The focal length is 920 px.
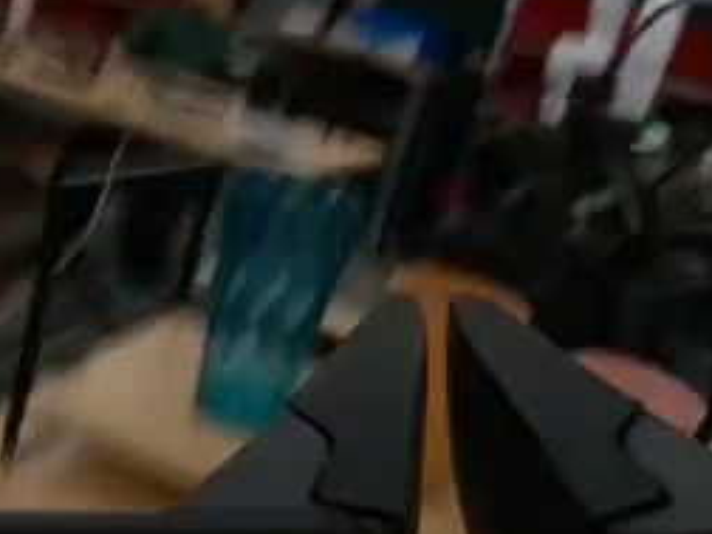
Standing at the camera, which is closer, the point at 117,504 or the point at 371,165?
the point at 117,504

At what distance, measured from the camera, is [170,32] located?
10.158 feet

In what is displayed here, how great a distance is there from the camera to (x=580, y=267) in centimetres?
64.3

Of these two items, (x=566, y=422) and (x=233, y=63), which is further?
(x=233, y=63)

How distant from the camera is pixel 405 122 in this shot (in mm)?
4117

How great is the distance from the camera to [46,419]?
54.8 centimetres

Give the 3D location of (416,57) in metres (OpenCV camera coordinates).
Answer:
(0.278, -0.956, 4.113)

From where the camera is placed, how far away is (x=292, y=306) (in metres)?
0.575

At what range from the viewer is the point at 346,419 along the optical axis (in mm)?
74

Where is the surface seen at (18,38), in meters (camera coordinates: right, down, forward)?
(-1.061, -0.720, 2.830)

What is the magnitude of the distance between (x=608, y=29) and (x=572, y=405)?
2.593m

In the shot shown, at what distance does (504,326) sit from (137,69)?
112.31 inches

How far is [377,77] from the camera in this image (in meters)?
4.095

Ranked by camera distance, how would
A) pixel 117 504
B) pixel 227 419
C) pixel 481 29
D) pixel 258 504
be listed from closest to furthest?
pixel 258 504 < pixel 117 504 < pixel 227 419 < pixel 481 29

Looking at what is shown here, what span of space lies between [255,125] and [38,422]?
6.233ft

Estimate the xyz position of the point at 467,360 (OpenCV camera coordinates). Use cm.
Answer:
(1.1, 0.9, 9.4)

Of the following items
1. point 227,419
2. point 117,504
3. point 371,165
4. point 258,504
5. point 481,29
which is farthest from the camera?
point 481,29

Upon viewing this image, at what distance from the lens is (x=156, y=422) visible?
56.8 centimetres

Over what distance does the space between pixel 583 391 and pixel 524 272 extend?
549 millimetres

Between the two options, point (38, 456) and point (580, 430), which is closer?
point (580, 430)

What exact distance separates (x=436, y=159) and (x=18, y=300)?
2.251m

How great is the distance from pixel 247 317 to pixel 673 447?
0.514 metres

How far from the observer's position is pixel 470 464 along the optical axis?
9.6 centimetres
